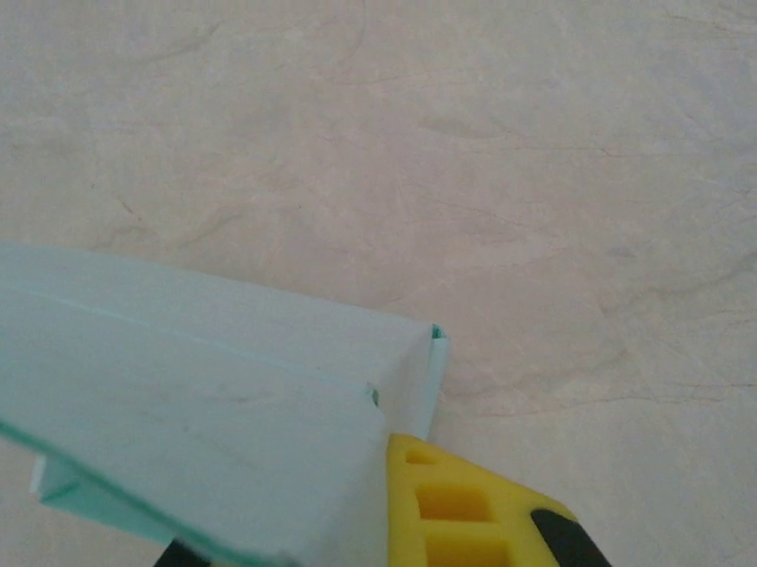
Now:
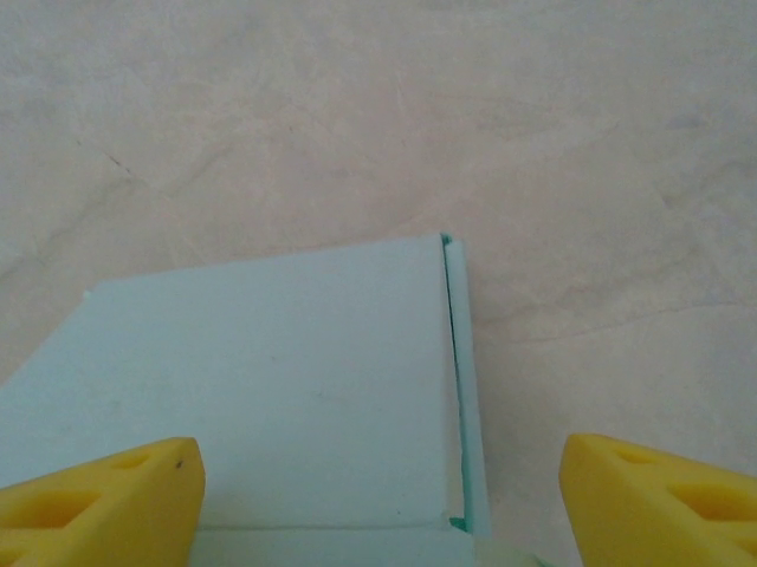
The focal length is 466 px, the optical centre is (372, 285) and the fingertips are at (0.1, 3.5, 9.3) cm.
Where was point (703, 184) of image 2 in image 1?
[631, 302]
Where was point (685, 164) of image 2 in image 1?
[619, 284]
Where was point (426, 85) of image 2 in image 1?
[421, 189]
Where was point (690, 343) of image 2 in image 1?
[616, 429]
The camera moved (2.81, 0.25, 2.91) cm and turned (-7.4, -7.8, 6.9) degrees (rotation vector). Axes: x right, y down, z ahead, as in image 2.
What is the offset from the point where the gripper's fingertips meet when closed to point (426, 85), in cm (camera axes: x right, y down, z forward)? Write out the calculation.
In image 1: (421, 189)
Lens distortion: small
Corrected for the turn = (421, 189) rotated by (7.4, 7.8, -6.9) degrees = (473, 112)
Parallax in x = 473 - 426 = 47 px
Pixels from centre = 473 - 372 = 101 px
Depth = (focal length * move right - pixels from centre * move ahead) / parallax = (466 * 2.81 - 101 * 2.91) / 47 = (1309.46 - 293.91) / 47 = 1015.55 / 47 = 21.6 cm
Right of the camera = (x - centre x) * depth / focal length = (426 - 372) * 21.6 / 466 = 2.5 cm
Down from the camera = (y - centre y) * depth / focal length = (85 - 285) * 21.6 / 466 = -9.3 cm
Offset = (right, down, depth) - fingertips = (2.5, -9.3, 21.6) - (0.1, 3.5, 9.3) = (2.4, -12.8, 12.3) cm
If I closed now, would that point be between the fingertips? no
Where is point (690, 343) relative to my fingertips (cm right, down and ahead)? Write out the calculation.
In image 1: (616, 429)
Lens distortion: small
Corrected for the turn = (616, 429) rotated by (7.4, 7.8, -6.9) degrees = (708, 339)
Parallax in x = 708 - 690 = 18 px
Pixels from centre = 708 - 372 = 336 px
Depth = (focal length * move right - pixels from centre * move ahead) / parallax = (466 * 2.81 - 336 * 2.91) / 18 = (1309.46 - 977.76) / 18 = 331.7 / 18 = 18.4 cm
Right of the camera = (x - centre x) * depth / focal length = (690 - 372) * 18.4 / 466 = 12.6 cm
Down from the camera = (y - centre y) * depth / focal length = (343 - 285) * 18.4 / 466 = 2.3 cm
Offset = (right, down, depth) - fingertips = (12.6, 2.3, 18.4) - (0.1, 3.5, 9.3) = (12.5, -1.2, 9.1) cm
If I closed now, would that point be between the fingertips? no
